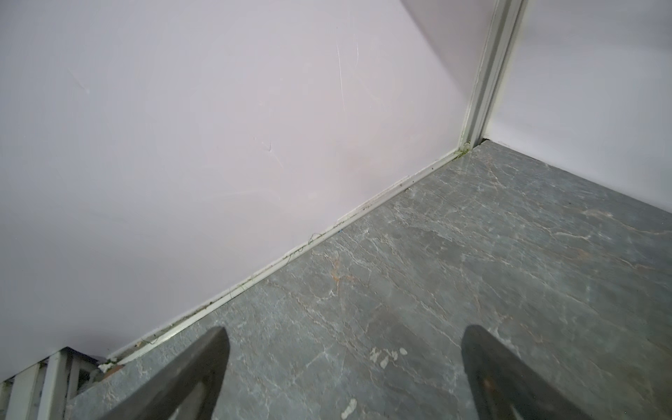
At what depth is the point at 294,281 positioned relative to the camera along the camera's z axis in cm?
30.7

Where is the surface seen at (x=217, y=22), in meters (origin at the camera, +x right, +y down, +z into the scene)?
(-0.109, -0.152, 0.208)

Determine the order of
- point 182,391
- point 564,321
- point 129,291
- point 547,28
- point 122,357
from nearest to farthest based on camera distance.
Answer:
point 182,391 → point 564,321 → point 129,291 → point 122,357 → point 547,28

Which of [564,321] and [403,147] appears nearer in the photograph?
[564,321]

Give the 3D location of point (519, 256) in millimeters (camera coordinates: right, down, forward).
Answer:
(229, 59, 300)

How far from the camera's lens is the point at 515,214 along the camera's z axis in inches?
13.64

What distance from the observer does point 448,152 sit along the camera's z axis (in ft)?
1.650

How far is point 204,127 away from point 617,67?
0.538 meters

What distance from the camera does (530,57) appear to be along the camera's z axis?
395 mm

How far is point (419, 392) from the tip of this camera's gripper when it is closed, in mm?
178

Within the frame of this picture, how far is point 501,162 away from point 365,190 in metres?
0.255

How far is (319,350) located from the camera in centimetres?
24.9

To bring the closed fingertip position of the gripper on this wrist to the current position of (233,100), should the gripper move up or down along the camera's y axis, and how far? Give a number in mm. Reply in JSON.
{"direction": "up", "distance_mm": 153}

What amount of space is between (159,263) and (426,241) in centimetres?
33.6

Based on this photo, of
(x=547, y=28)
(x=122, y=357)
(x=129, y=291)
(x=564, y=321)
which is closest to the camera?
(x=564, y=321)

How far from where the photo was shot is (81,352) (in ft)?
0.929

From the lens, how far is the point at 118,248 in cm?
24.4

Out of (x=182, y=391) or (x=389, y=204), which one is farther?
(x=389, y=204)

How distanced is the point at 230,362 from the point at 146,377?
0.293 feet

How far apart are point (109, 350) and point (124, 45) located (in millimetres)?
330

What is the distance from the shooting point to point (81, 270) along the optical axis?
237 millimetres

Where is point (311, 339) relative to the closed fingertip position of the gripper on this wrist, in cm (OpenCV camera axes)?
(-3.1, 8.4, 16.3)

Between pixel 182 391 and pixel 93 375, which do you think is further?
pixel 93 375

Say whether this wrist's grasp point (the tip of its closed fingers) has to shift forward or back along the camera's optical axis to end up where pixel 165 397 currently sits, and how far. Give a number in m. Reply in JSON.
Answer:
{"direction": "back", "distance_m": 0.030}

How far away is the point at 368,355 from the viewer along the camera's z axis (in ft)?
0.790

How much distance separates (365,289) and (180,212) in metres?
0.228

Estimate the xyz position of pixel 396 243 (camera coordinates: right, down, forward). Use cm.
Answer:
(8.0, 4.8, 33.2)
